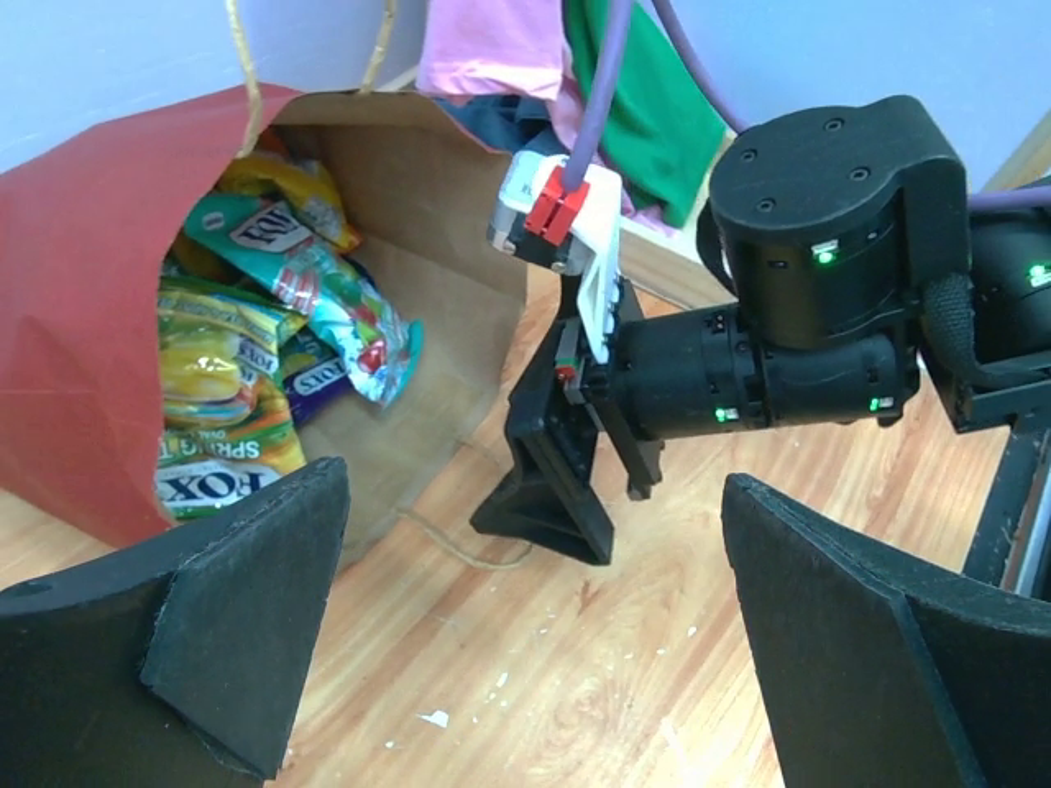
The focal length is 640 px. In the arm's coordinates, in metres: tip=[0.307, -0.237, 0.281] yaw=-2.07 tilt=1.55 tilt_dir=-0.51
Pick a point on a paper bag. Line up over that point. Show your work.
Paper bag: pixel (92, 212)
Where the gripper would land: (471, 728)
Offset right in the picture ~ -0.167 m
Offset up in the picture ~ 0.125 m
Picture right, in the arm's axes = (cos(yaw), sin(yaw)) = (cos(-2.07), sin(-2.07)) = (-0.479, -0.878)
Picture up, in the arm's axes = (-sin(yaw), cos(yaw)) = (0.878, -0.479)
Move = offset right * picture right + offset up * picture up = -0.167 * (-0.479, -0.878) + 0.125 * (0.878, -0.479) = (0.190, 0.087) m
Target = tip + move = (0.307, -0.237) + (0.190, 0.087) = (0.497, -0.150) m
Length of the move = sqrt(0.190**2 + 0.087**2) = 0.209 m
Already lined up (within 0.02 m)? 0.209 >= 0.02, so no
